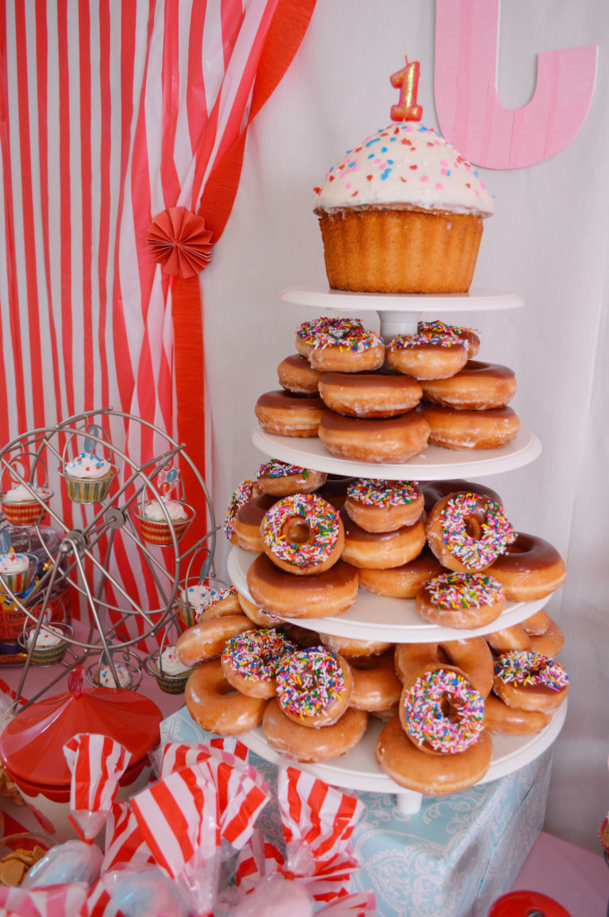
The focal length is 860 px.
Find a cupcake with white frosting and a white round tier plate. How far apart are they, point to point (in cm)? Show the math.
Cupcake with white frosting: pixel (403, 215), depth ≈ 79.2 cm
White round tier plate: pixel (380, 781), depth ≈ 78.0 cm
Offset in the image plane ≈ 51.8 cm
Depth offset = 79.2 − 78.0 = 1.2 cm
Straight-line distance = √(offset in the image plane² + depth offset²) = √(51.8² + 1.2²) = 51.8 cm
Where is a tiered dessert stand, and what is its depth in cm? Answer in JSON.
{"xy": [401, 610], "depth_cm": 81.2}
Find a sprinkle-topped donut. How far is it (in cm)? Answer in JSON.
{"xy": [467, 532], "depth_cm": 83.7}
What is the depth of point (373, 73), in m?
1.06
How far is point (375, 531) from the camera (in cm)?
82.7
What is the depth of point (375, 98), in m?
1.07
